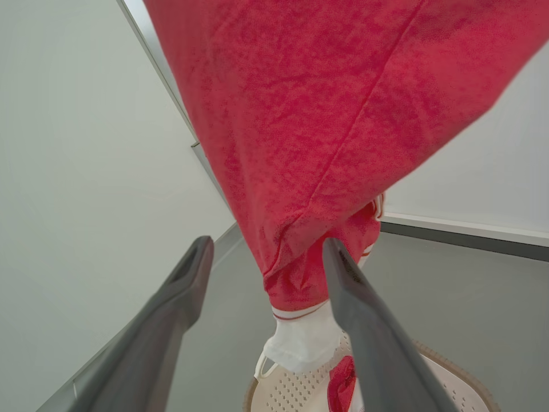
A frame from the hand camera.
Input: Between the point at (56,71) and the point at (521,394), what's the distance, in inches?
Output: Approximately 41.1in.
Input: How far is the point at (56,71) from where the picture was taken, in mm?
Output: Maybe 590mm.
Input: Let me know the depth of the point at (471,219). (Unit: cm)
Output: That's 60.7cm.
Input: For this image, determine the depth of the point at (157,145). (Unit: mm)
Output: Estimated at 745mm.
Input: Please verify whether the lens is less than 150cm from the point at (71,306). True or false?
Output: true
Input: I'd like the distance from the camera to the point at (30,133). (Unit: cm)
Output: 56.7cm, roughly.
